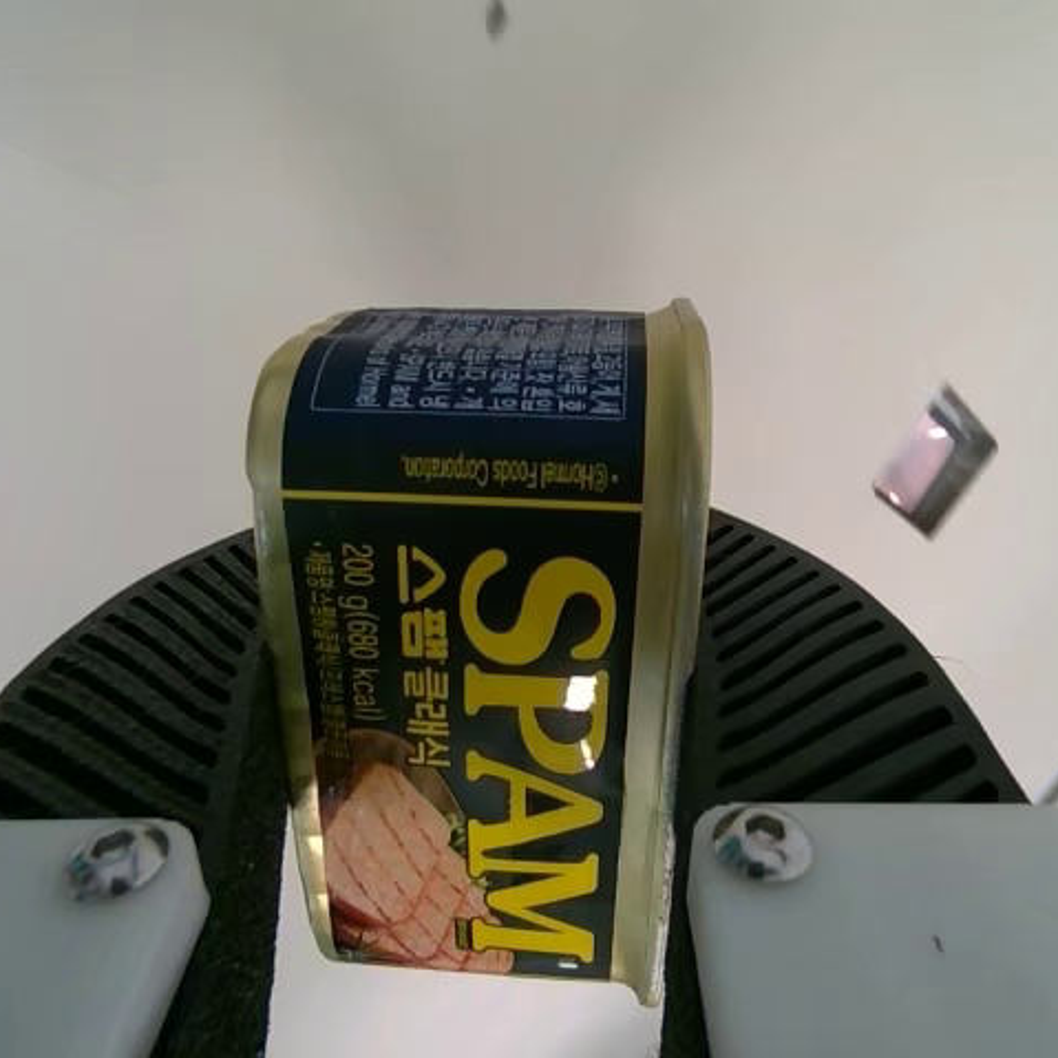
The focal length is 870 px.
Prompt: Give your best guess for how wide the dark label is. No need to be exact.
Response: 4 cm

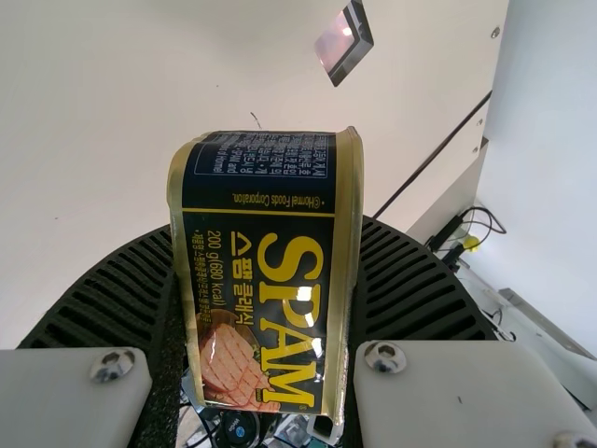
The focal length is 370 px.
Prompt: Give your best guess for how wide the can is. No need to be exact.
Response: 5 cm

